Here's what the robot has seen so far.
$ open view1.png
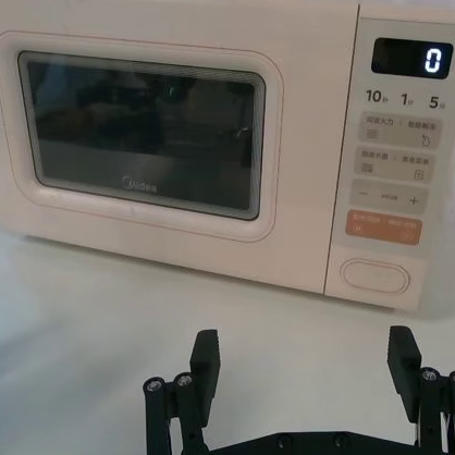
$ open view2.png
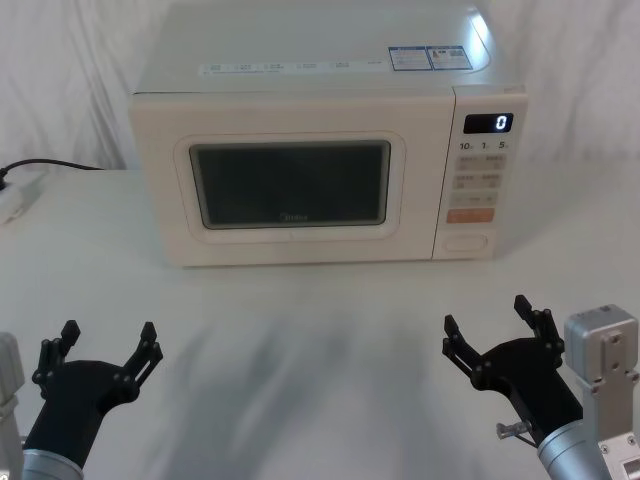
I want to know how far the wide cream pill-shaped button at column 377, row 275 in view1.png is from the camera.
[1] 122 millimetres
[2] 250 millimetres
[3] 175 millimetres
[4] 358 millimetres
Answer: [4]
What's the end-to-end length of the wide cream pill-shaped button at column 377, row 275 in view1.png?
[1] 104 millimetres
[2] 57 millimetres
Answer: [2]
